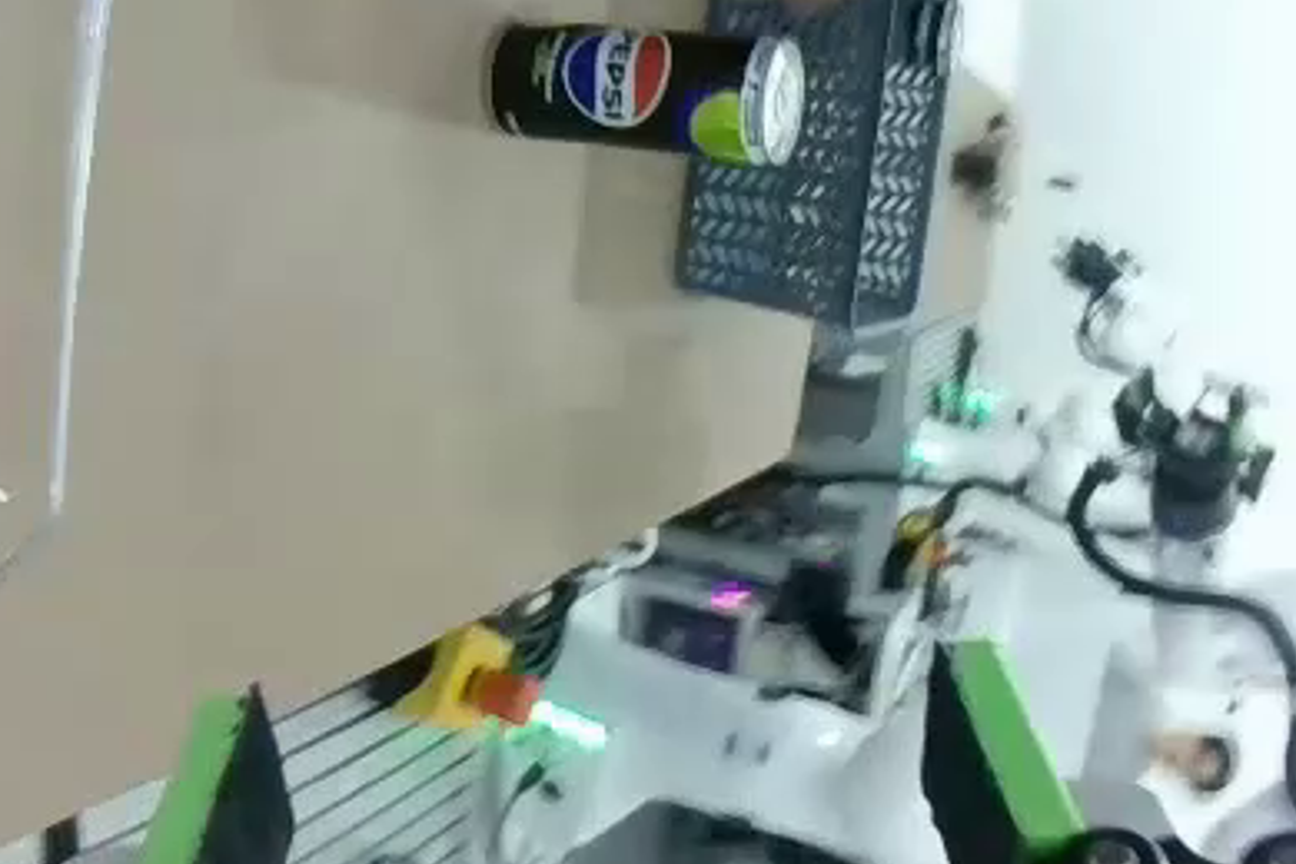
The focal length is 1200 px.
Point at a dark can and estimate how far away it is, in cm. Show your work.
Location: (569, 84)
Edges: (491, 81), (803, 104)
Size in pixels = √((803 − 491)² + (104 − 81)²) = 313 px
Actual size ≈ 14.4 cm
Distance from the camera = focal length × actual size / size in pixels = 1200 × 14.4 / 313 = 55.2 cm
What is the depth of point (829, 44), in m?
0.741
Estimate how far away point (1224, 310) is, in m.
3.935
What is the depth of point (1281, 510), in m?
3.863
